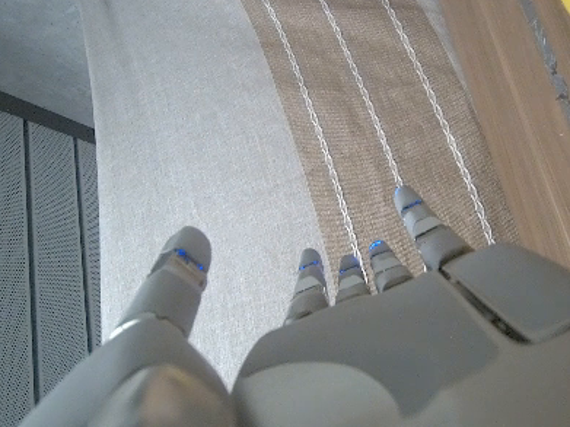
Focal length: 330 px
Q1. how far between the spot at pixel (x=22, y=232) and the spot at pixel (x=385, y=15)
Measure in mm.
A1. Roughly 1411 millimeters.

Q2. Is the spot at pixel (x=277, y=277) less than 300 millimeters from the camera?
A2. No.

Q3. Who's closer to the camera, the spot at pixel (x=96, y=28) or the spot at pixel (x=59, y=72)?
A3. The spot at pixel (x=96, y=28).

Q4. Judging from the image, how far is the spot at pixel (x=561, y=92) from the spot at pixel (x=277, y=277) (mm)?
A4. Roughly 481 millimeters.

Q5. Give the 3D distance separating the spot at pixel (x=59, y=72) and the spot at pixel (x=96, y=28). Measure in mm.
A5. Roughly 539 millimeters.

Q6. Estimate the camera's range to the spot at pixel (x=561, y=92). Measure in mm.
A6. Roughly 253 millimeters.

Q7. Compute the depth of the spot at pixel (x=518, y=153) in camera coordinates. Measure in mm.
A7. Roughly 383 millimeters.

